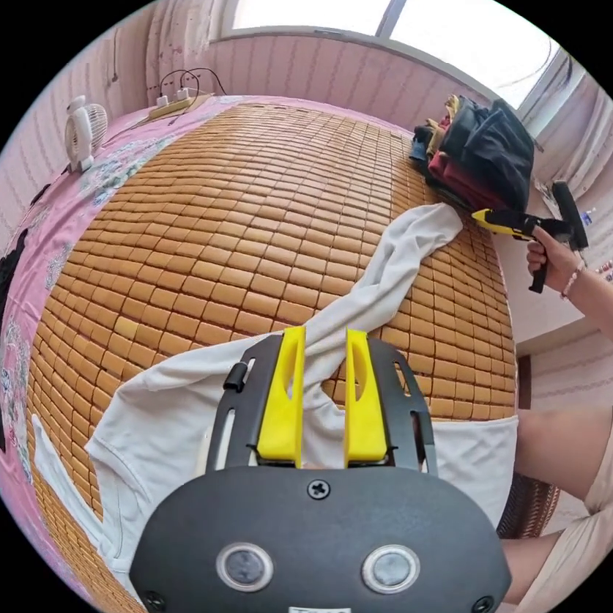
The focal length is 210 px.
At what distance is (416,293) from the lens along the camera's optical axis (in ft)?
1.010

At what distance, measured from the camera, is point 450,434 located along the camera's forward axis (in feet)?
0.685

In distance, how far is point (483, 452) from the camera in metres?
0.194

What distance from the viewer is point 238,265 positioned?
0.955ft

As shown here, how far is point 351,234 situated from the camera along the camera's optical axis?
0.340 m

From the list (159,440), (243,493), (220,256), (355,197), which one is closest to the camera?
(243,493)

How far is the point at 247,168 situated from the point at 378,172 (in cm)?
31.6

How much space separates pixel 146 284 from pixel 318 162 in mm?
442

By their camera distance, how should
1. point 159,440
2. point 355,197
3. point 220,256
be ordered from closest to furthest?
1. point 159,440
2. point 220,256
3. point 355,197

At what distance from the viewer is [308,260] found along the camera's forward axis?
12.10 inches

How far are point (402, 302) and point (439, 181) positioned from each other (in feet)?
1.304

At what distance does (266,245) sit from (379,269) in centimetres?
17.6

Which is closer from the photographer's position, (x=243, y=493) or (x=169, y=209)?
(x=243, y=493)

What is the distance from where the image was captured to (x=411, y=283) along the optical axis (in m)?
0.308

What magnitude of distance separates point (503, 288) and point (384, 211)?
34.8cm

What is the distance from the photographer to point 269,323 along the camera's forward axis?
25.9 centimetres

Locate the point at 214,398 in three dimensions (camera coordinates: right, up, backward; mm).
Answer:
(-106, -99, -207)

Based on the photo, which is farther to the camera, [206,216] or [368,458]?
[206,216]

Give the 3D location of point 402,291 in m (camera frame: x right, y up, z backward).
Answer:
(0.146, 0.026, -0.296)

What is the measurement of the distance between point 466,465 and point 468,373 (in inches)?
5.92

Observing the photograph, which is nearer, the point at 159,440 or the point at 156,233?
the point at 159,440

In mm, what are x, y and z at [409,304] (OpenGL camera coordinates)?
(159, 6, -297)

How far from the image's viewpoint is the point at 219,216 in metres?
0.330
